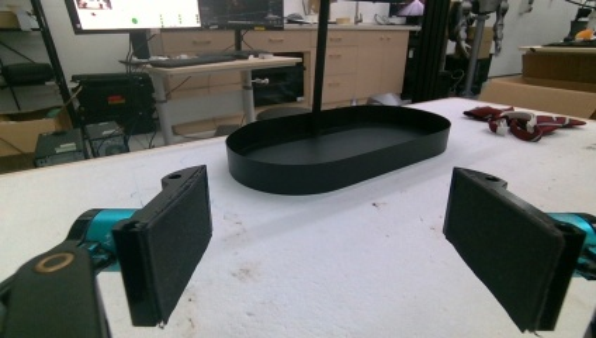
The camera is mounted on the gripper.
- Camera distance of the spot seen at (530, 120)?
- 0.456 m
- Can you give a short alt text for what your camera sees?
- An open robot gripper faces a black oval tray on a white tabletop in a cluttered workshop.
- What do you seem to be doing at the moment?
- Tabletop handling, not yet gripping anything
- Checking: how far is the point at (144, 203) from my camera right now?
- 0.261 m
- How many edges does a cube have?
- Twelve edges
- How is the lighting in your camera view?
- The scene is evenly lit and bright enough to see the table and the room behind it clearly.
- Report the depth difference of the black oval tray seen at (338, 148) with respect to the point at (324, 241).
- 0.185 m
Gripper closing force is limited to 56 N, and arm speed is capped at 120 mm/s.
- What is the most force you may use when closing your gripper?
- You may close the gripper with at most 56 N.
